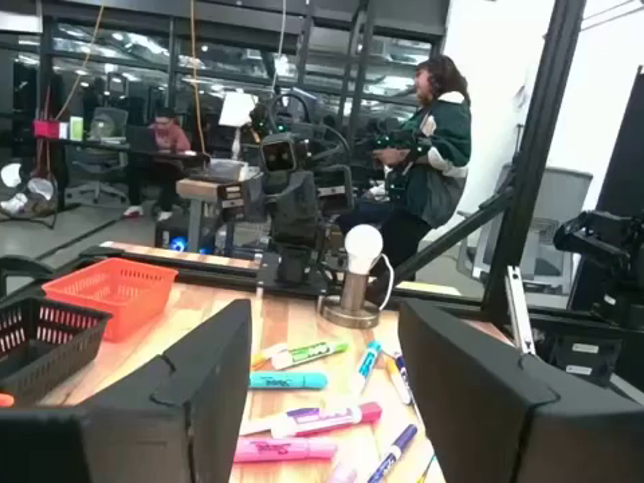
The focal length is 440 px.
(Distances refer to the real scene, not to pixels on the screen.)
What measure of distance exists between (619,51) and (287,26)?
270.6 cm

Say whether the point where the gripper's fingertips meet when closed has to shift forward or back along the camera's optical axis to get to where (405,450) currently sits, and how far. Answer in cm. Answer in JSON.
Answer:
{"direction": "forward", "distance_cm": 30.4}

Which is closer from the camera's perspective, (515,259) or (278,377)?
(278,377)

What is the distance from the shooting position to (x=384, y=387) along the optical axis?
1.705 feet

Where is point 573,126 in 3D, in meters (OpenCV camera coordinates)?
(2.108, -0.964, 3.801)

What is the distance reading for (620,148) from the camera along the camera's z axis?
2702mm

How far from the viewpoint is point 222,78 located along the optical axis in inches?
159.66

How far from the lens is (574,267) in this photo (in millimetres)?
2509

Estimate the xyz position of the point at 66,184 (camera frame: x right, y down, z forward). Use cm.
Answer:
(-247.2, -55.2, 401.6)

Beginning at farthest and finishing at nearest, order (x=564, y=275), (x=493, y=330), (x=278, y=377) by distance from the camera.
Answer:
(x=564, y=275) > (x=493, y=330) > (x=278, y=377)

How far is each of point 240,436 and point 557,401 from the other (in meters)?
0.38

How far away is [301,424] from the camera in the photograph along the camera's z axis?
411 mm

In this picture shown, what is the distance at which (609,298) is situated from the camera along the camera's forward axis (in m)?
0.83

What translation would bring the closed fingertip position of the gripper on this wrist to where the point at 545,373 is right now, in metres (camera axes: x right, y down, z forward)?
(0.033, 0.001, -0.040)

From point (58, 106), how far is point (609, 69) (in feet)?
16.14

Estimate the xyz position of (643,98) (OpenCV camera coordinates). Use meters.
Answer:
(1.826, -0.814, 2.604)

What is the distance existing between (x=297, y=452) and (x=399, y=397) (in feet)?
0.55

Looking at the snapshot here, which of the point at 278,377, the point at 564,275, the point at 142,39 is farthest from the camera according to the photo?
the point at 142,39

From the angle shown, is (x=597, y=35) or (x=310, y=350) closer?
(x=310, y=350)

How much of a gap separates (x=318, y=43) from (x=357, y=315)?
3.71 m

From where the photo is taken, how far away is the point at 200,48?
4022mm

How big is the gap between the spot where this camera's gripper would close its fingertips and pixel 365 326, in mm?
583

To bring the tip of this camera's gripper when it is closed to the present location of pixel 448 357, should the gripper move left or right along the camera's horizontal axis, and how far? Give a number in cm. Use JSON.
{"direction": "right", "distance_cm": 2.2}

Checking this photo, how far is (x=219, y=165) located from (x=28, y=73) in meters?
3.15

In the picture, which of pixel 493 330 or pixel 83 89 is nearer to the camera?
pixel 493 330

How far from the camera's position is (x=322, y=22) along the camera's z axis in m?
3.85

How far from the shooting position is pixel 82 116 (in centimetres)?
405.4
